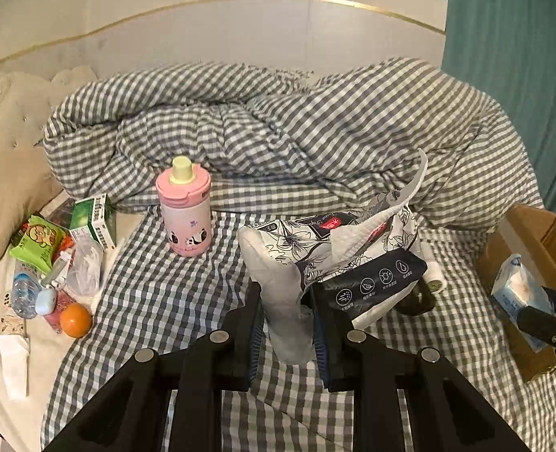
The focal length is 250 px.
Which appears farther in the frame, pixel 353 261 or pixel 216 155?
pixel 216 155

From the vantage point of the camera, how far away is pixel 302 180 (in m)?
0.441

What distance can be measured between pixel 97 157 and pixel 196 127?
220 mm

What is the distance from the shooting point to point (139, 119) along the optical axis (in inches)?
15.92

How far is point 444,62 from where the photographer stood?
89.5 centimetres

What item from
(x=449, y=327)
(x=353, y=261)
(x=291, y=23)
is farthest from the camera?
(x=291, y=23)

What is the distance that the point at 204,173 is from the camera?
357 mm

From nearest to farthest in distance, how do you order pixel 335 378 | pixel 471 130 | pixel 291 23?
1. pixel 335 378
2. pixel 471 130
3. pixel 291 23

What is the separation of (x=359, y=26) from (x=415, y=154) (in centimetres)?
94.3

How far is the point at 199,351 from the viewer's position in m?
0.070

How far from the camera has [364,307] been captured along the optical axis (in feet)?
0.430

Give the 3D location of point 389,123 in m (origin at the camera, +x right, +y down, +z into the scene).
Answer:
(0.186, -0.173, 0.363)

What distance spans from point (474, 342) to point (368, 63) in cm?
121.5

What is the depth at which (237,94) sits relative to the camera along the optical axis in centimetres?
47.0

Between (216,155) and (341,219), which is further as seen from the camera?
(216,155)

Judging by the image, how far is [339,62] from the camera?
0.988m

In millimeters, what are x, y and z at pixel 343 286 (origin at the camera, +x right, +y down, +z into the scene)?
(36, 34, 131)

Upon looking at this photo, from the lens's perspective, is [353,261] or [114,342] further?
[114,342]

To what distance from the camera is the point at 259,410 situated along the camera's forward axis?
0.690ft

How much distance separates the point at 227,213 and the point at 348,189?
0.233 meters

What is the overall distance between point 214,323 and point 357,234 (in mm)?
241

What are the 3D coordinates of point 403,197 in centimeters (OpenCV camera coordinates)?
(7.6, -1.8, 13.7)

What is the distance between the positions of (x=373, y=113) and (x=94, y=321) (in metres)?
0.548
